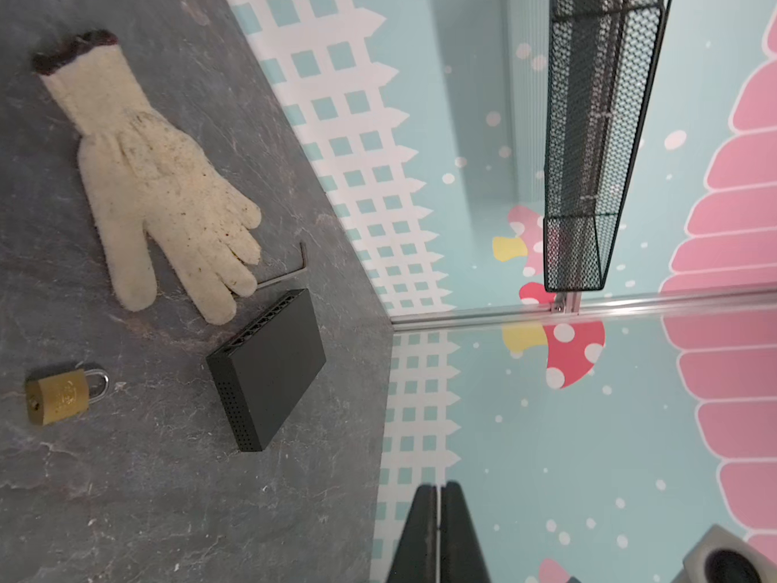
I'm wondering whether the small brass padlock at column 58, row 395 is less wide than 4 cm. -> yes
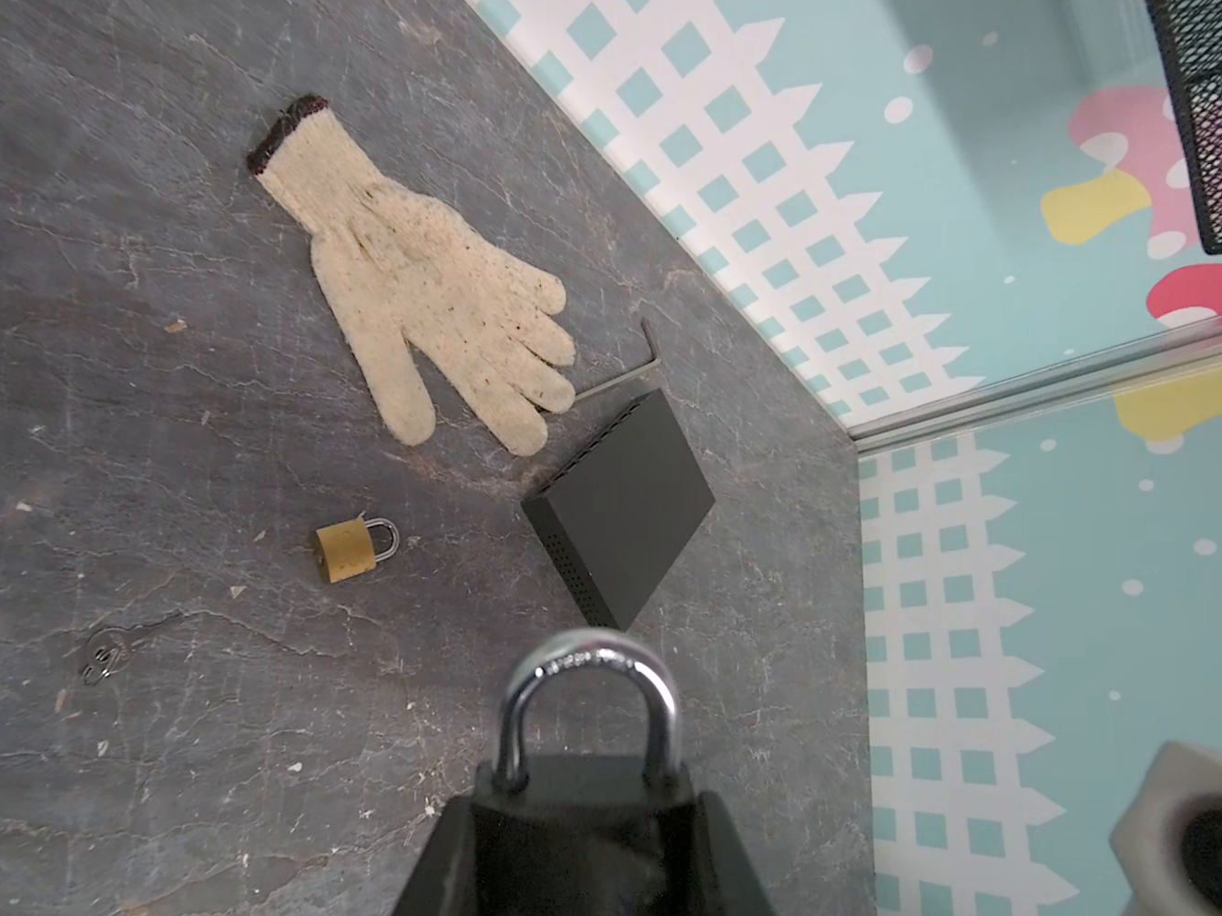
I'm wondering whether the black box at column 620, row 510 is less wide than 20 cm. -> yes
